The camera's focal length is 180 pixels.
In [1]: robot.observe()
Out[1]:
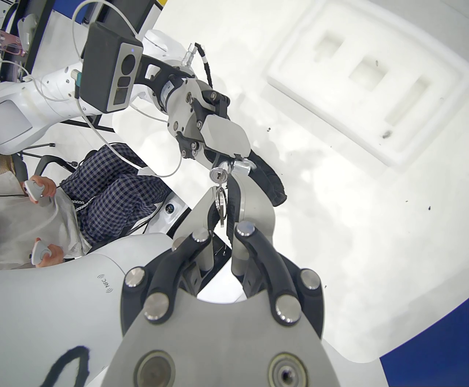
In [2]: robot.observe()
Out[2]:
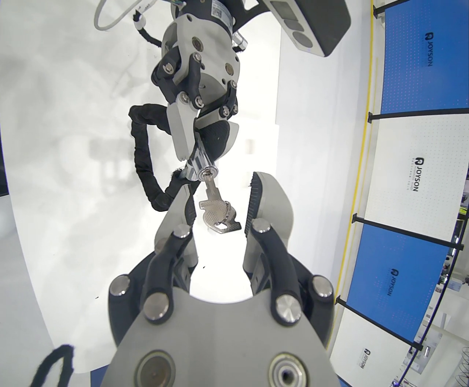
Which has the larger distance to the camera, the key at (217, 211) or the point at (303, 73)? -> the point at (303, 73)
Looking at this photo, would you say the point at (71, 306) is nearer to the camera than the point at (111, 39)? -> no
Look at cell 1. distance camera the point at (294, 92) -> ~33.2 centimeters
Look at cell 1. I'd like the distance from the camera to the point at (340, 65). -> ~30.6 centimeters
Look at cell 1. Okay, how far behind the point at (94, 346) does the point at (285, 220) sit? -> ~16.1 centimeters
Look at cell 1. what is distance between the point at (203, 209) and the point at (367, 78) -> ~39.4 centimeters
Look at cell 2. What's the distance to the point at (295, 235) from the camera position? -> ~180.5 centimeters
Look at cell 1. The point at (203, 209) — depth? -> ~10.4 centimeters
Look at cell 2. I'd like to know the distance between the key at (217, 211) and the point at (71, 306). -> ~43.2 centimeters
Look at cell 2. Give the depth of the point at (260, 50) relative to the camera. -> ~45.6 centimeters
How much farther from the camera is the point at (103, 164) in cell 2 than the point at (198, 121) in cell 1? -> 14.2 centimeters
